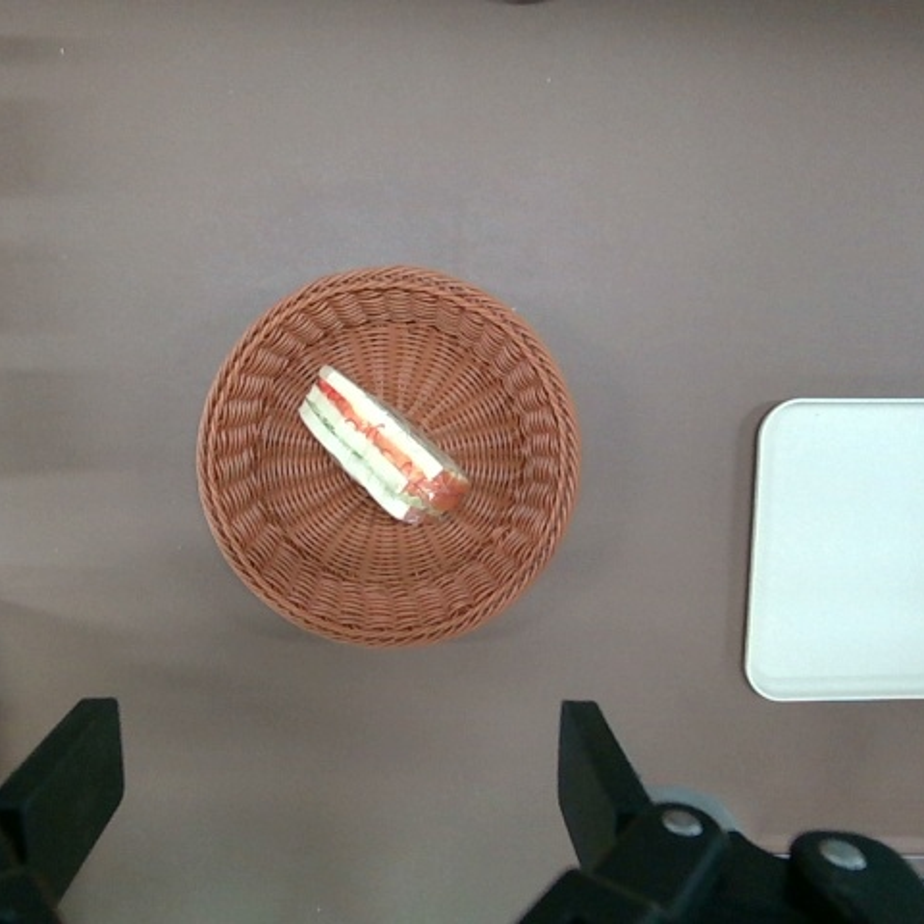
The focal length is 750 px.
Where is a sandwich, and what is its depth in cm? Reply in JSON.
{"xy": [382, 449], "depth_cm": 52.3}
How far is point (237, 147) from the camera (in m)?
0.596
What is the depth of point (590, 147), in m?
0.603
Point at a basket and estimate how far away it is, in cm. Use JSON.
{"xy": [264, 520], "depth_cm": 61.2}
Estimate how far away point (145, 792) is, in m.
0.659
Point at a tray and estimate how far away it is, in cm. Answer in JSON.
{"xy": [886, 549], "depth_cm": 64.6}
